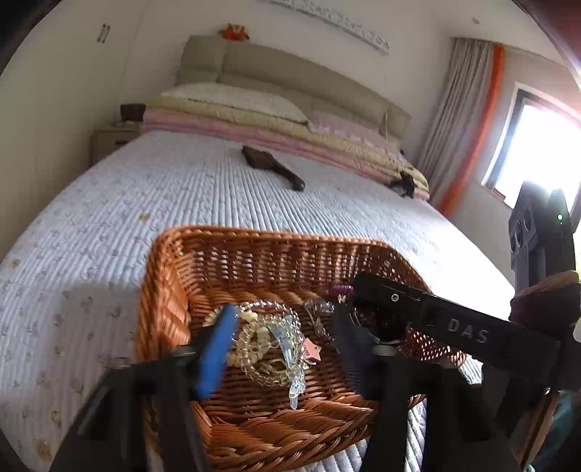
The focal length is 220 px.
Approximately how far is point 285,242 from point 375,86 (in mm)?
1992

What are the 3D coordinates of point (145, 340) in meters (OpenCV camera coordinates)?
(-0.075, 0.049, 0.096)

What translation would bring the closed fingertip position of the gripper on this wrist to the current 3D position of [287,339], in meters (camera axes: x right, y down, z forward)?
(0.001, 0.036, 0.034)

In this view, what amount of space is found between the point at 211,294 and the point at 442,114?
100.68 inches

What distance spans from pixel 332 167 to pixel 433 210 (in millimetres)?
782

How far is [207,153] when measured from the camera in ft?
1.957

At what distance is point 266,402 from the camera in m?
0.134

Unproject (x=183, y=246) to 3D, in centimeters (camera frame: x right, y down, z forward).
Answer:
(-8.9, -0.2, 18.2)

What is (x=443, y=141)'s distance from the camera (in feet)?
5.240

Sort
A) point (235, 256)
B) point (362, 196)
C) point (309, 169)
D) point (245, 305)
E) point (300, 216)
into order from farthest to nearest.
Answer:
point (309, 169), point (362, 196), point (300, 216), point (235, 256), point (245, 305)

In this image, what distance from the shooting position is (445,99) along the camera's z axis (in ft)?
4.767

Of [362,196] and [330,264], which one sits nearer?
[330,264]

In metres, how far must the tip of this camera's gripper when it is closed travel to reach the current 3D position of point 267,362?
0.058

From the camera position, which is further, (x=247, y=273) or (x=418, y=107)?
(x=418, y=107)

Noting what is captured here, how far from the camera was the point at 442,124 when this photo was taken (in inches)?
62.13

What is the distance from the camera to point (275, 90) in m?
1.232

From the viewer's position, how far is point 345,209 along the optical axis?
54.7 centimetres

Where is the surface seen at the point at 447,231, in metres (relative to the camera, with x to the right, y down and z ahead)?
(0.781, -0.086, 0.881)

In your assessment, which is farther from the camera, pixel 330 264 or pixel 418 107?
pixel 418 107

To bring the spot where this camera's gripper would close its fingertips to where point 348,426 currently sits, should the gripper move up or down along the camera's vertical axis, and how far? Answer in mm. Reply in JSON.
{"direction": "down", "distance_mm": 62}

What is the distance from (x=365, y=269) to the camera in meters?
0.284

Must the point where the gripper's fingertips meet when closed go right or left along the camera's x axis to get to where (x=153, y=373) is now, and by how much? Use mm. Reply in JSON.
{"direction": "left", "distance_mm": 50}

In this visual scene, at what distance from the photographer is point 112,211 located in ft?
0.840

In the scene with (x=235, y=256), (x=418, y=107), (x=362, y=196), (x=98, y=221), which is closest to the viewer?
(x=235, y=256)

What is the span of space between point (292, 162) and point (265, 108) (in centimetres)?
35.8

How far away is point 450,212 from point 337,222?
1832 millimetres

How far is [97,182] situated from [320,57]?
1745mm
